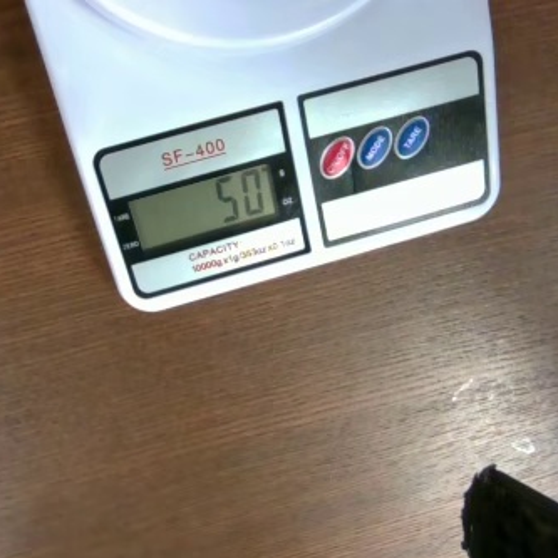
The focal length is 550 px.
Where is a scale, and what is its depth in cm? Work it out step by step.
Position in the image: (396, 190)
Endpoints: (74, 155), (496, 155)
Size in pixels = 496 − 74 = 422 px
Physical size ≈ 15.5 cm
Distance from the camera = focal length × physical size / size in pixels = 550 × 15.5 / 422 = 20.2 cm
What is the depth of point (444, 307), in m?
0.234
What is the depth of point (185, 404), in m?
0.232
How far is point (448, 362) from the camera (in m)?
0.240
